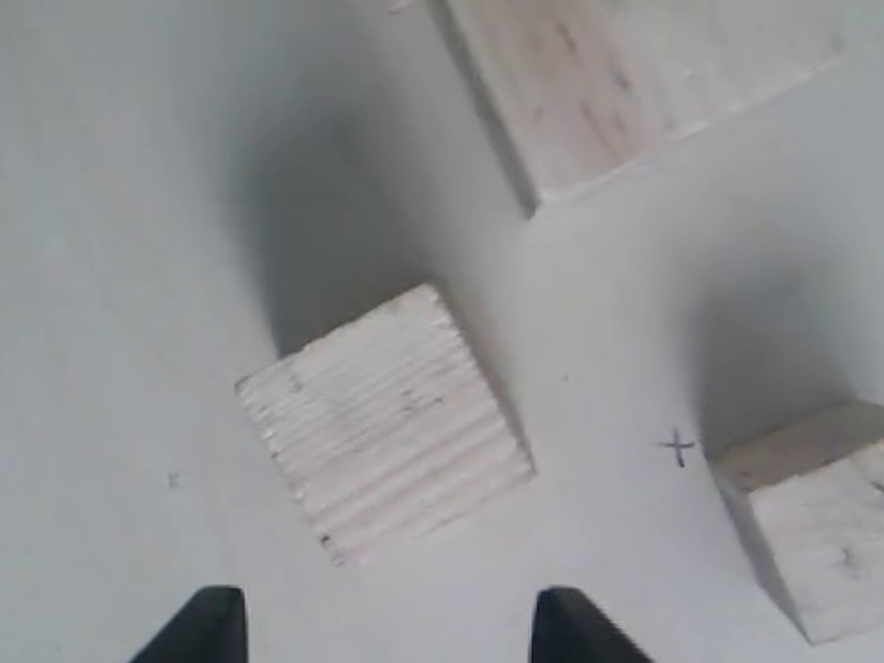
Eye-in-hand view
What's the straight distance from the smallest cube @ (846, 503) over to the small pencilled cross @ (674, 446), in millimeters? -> Roughly 47 millimeters in a straight line.
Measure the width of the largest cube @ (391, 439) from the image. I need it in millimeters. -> The largest cube @ (391, 439): about 48 millimeters.
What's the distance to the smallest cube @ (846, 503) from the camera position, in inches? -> Somewhere near 8 inches.
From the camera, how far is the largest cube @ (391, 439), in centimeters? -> Roughly 19 centimeters.
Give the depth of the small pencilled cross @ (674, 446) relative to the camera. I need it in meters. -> The camera is 0.23 meters from the small pencilled cross @ (674, 446).
